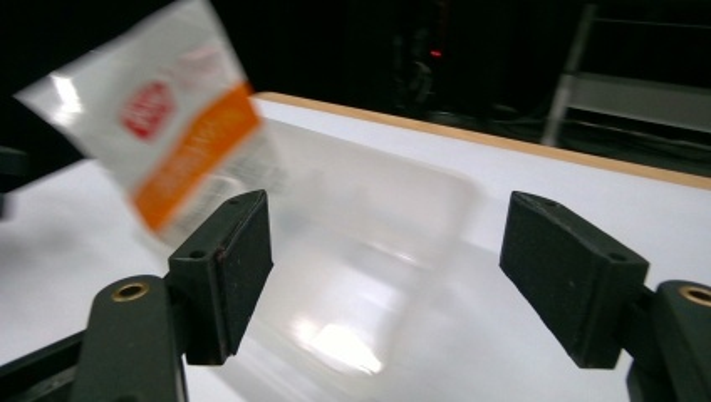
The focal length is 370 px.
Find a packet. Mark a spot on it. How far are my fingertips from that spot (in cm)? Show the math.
Where the fingertips would meet: pixel (383, 222), depth: about 11.2 cm
Packet: pixel (146, 103), depth: about 23.4 cm
Forward = object depth - fingertip depth = 23.4 - 11.2 = 12.2 cm
Right of the fingertips: about -14.3 cm
Down from the fingertips: about -7.0 cm
Total distance = sqrt(forward^2 + right^2 + down^2) = sqrt(12.2^2 + (-14.3)^2 + (-7.0)^2) = 20.1 cm
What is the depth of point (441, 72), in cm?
187.4
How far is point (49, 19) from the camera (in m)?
0.862
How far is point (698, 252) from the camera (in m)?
0.296
